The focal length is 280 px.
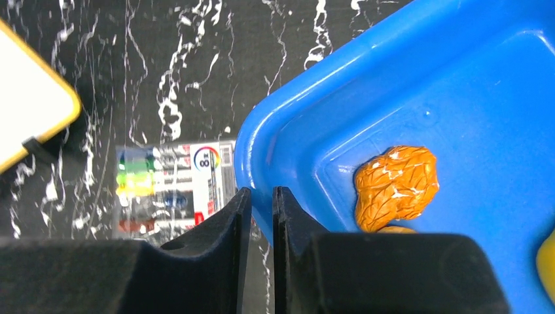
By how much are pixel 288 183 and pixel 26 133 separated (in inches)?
10.50

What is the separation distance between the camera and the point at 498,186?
0.228 m

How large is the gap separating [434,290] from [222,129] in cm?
26.9

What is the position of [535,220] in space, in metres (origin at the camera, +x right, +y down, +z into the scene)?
(0.208, 0.049, 0.226)

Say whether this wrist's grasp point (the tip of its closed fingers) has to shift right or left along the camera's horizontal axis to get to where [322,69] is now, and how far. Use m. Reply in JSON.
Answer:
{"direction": "right", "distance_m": 0.032}

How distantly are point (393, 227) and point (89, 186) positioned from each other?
11.95 inches

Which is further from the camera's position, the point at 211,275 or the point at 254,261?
the point at 254,261

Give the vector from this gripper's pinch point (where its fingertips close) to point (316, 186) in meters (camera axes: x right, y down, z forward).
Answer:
(0.040, 0.004, 0.084)

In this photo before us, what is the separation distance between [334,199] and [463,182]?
106 millimetres

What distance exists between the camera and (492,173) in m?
0.228

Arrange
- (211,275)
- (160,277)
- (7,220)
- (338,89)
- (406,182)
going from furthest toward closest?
(7,220) → (406,182) → (338,89) → (211,275) → (160,277)

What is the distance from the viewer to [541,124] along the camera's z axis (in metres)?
0.224

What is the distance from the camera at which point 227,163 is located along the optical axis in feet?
0.886

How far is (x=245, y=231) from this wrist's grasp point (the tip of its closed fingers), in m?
0.028

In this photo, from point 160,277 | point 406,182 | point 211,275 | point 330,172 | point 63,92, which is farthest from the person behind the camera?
point 63,92

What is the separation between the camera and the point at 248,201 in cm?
12.8

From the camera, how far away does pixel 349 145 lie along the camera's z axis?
234 millimetres

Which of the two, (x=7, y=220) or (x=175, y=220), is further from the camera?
(x=7, y=220)

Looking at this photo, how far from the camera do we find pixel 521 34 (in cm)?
22.6

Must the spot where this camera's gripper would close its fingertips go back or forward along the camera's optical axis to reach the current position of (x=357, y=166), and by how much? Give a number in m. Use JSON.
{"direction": "forward", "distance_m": 0.083}

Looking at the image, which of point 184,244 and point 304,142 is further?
point 304,142

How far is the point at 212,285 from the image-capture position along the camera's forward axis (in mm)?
68

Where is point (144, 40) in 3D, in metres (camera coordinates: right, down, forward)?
(-0.141, -0.127, 0.300)

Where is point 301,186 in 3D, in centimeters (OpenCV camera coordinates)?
(1.8, 2.1, 22.2)

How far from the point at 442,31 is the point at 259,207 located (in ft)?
0.486

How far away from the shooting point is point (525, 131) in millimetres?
226

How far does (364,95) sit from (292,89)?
0.235 ft
